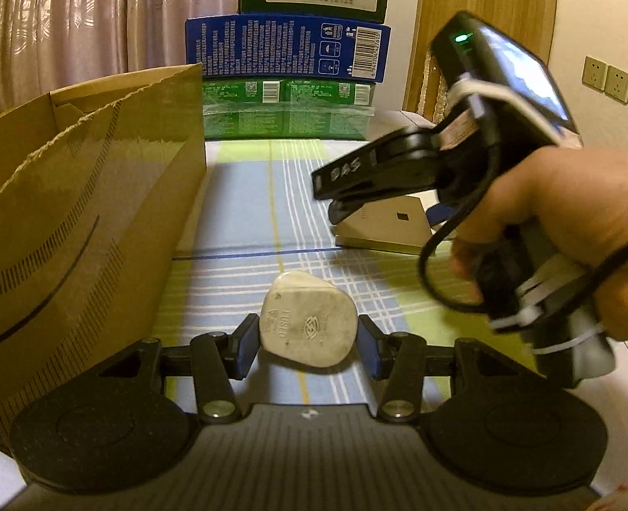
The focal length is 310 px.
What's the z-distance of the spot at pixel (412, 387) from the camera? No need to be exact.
7 cm.
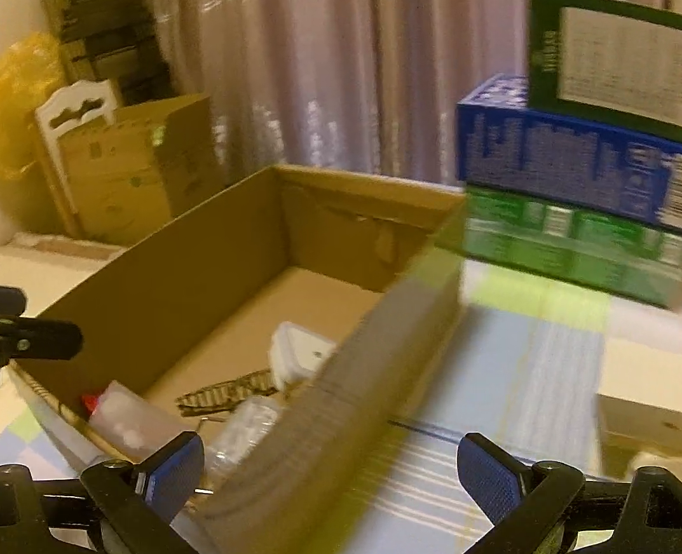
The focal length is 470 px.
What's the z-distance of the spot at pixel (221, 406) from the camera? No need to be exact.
38 cm.
